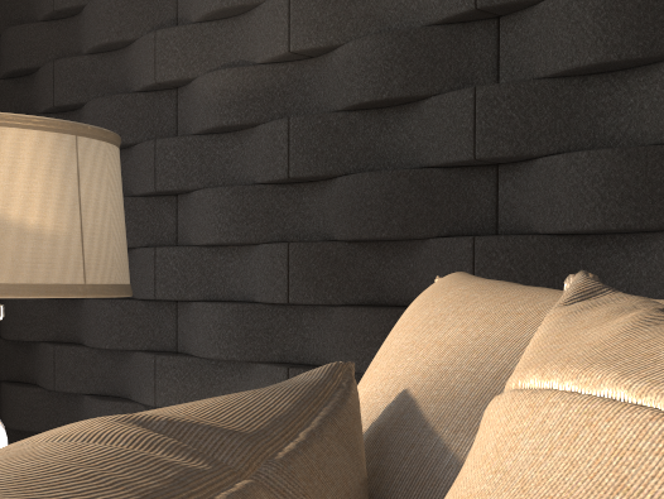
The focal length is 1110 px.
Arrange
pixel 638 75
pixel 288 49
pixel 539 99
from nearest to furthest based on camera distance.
pixel 638 75, pixel 539 99, pixel 288 49

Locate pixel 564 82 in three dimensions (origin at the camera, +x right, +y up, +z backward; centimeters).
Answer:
(30, 21, -140)

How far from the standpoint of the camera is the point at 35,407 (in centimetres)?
248

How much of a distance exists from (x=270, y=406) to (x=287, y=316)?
1.21 m

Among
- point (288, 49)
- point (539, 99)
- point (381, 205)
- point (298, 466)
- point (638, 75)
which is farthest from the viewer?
point (288, 49)

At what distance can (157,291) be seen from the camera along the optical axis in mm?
2079

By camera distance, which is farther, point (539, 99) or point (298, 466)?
point (539, 99)

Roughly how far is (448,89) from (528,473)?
4.12 feet

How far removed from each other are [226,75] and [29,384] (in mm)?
1005

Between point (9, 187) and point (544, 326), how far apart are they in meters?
1.02

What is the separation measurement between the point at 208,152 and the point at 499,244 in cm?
73

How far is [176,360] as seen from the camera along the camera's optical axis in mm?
2043

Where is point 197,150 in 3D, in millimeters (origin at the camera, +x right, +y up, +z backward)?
(-238, 175, -2024)

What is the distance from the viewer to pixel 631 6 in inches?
51.1

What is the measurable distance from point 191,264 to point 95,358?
41 cm

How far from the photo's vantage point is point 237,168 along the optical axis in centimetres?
196

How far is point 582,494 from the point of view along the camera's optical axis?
1.01ft

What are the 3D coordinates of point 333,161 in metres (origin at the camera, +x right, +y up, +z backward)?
(0.00, 0.14, -1.73)

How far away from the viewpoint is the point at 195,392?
201 centimetres

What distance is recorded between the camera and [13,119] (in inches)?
55.6

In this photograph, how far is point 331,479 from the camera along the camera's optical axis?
588mm

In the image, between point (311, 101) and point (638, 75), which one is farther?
point (311, 101)

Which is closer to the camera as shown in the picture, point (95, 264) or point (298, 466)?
point (298, 466)
